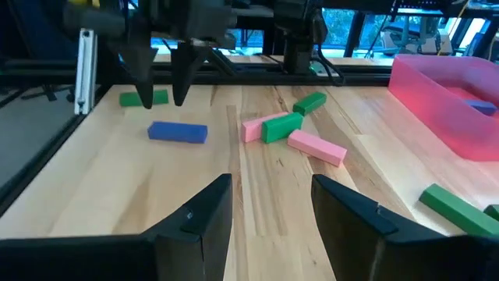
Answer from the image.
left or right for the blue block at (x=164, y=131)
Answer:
Left
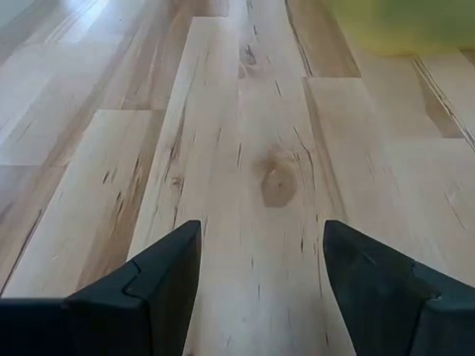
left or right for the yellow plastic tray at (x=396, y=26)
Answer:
Right
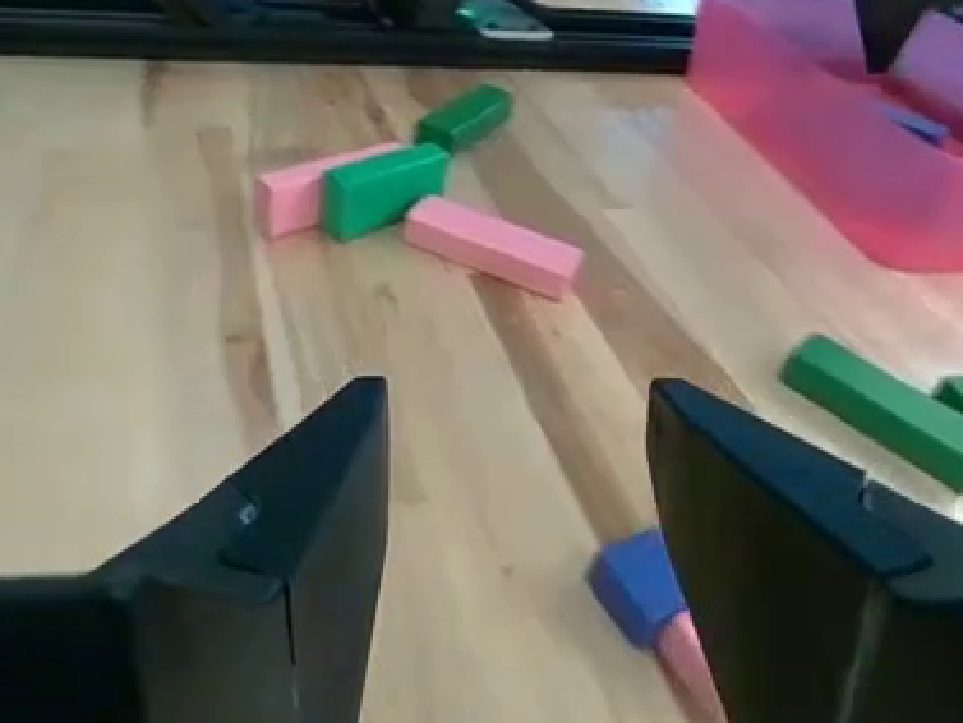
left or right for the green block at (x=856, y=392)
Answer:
Right
